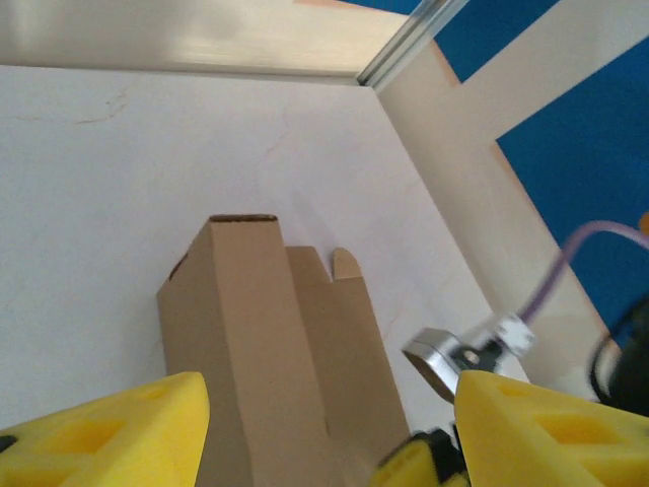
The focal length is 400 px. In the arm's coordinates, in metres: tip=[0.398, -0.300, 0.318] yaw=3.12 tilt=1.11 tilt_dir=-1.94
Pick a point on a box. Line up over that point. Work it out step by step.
Box: pixel (289, 425)
Spot straight below the gripper: (115, 457)
Error right in the picture ≈ 0.066 m
Error up in the picture ≈ 0.010 m
Picture right, in the arm's axes = (cos(yaw), sin(yaw)) = (cos(3.12), sin(3.12)) = (-1.000, 0.022)
Picture up, in the arm's axes = (-sin(yaw), cos(yaw)) = (-0.022, -1.000)
Move = error right × picture right + error up × picture up = 0.066 × (-1.000, 0.022) + 0.010 × (-0.022, -1.000) = (-0.066, -0.009) m
New position = tip + move = (0.398, -0.300) + (-0.066, -0.009) = (0.332, -0.309) m
Distance to move = √((-0.066)² + (-0.009)²) = 0.067 m
Lined up already (within 0.02 m)? 0.067 ≥ 0.02, so no
